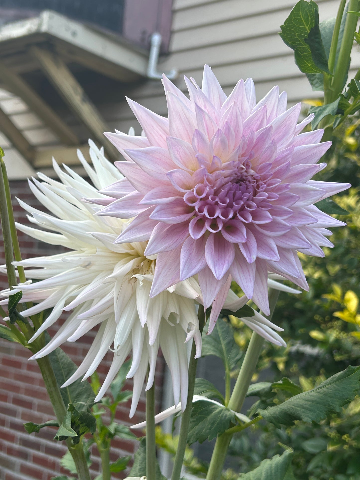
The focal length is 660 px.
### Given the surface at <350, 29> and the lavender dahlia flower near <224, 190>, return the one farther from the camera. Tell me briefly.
The surface at <350, 29>, I'd say.

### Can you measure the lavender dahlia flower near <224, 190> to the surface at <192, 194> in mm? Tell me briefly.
I get 21 mm.

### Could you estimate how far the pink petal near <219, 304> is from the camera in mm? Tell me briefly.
Maybe 429 mm.

